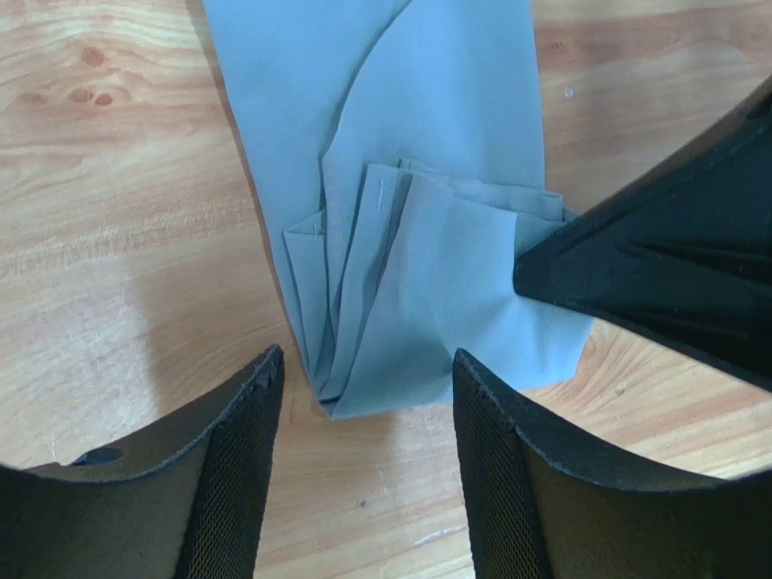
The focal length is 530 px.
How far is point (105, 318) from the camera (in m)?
0.14
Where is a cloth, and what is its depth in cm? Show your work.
Position in the image: (381, 87)
Edge pixels: (264, 214), (543, 158)
Size in pixels = √((543 - 264)² + (214 - 158)²) = 285 px
Physical size ≈ 9.0 cm
Distance = focal length · physical size / size in pixels = 530 · 9.0 / 285 = 16.7 cm
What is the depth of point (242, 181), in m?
0.15
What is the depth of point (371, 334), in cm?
14.9
